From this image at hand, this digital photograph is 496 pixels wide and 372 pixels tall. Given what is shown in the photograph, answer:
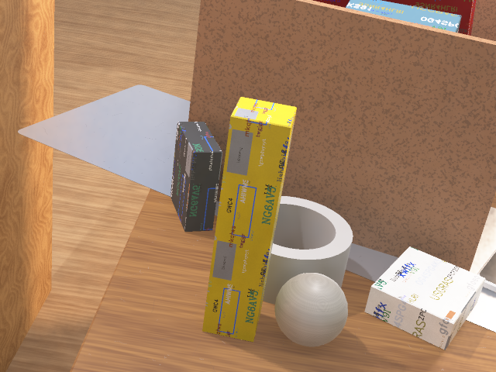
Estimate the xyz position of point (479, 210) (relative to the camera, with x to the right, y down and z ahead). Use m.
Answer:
(0.209, 0.022, 0.658)

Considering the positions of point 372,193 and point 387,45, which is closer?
point 387,45

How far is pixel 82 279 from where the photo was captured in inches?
67.02

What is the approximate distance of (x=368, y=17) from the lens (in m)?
0.63

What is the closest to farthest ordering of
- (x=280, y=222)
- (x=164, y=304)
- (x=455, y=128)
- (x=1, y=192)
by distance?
(x=164, y=304) → (x=455, y=128) → (x=280, y=222) → (x=1, y=192)

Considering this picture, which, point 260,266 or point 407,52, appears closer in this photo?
point 260,266

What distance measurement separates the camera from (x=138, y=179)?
0.78 m

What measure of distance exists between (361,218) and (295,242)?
2.76 inches

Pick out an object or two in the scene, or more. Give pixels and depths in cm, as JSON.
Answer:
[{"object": "box", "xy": [247, 215], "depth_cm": 51.8}]

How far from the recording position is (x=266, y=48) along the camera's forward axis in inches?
26.43

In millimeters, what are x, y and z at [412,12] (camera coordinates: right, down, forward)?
(172, -182, 764)

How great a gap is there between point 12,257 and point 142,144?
60.3 centimetres

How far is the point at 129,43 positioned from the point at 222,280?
9.459 ft

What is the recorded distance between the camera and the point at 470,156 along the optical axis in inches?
25.27

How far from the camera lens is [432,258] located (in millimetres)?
659

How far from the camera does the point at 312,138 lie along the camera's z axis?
69.0 cm

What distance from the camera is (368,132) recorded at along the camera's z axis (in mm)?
668

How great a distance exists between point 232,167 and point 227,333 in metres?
0.14
